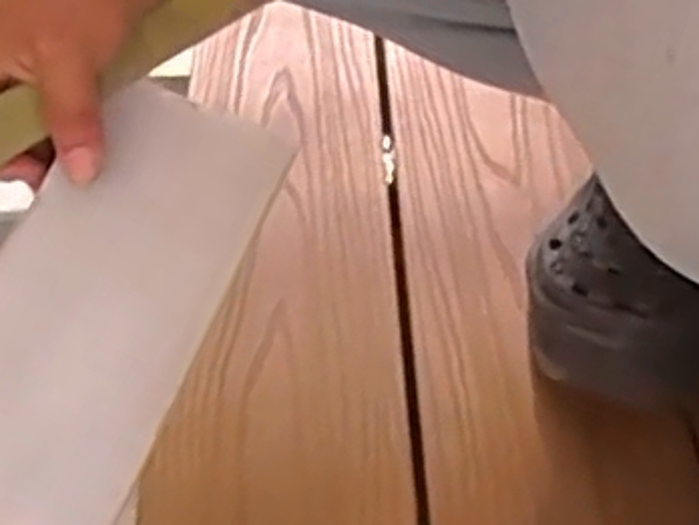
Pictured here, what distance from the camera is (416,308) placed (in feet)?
2.192

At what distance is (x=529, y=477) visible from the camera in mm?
573

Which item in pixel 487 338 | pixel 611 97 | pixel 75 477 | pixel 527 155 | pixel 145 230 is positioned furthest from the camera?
pixel 527 155

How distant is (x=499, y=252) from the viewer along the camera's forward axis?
69.7cm

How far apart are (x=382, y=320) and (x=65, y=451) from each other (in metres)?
0.216

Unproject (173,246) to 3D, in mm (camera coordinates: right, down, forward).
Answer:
(-83, -8, 553)

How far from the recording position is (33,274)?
0.538 metres

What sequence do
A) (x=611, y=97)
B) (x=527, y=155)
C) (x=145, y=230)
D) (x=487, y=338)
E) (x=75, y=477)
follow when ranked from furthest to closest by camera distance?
1. (x=527, y=155)
2. (x=487, y=338)
3. (x=145, y=230)
4. (x=75, y=477)
5. (x=611, y=97)

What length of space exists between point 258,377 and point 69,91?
0.189 m

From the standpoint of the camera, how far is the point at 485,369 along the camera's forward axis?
62.6 centimetres

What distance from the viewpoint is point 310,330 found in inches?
26.09

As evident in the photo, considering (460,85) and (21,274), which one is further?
(460,85)

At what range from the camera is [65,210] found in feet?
1.822

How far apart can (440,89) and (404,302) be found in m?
0.211

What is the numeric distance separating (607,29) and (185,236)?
1.311 ft

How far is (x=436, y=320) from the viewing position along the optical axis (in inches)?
25.95

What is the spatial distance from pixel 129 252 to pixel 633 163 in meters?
0.389

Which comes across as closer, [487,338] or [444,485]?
[444,485]

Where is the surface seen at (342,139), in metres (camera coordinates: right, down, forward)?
(-0.004, -0.084, 0.792)

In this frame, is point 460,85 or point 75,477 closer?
point 75,477

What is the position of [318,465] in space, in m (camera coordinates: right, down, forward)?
(-0.016, 0.104, 0.592)

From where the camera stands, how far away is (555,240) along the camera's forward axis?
24.62 inches

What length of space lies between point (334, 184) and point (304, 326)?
12.7 centimetres
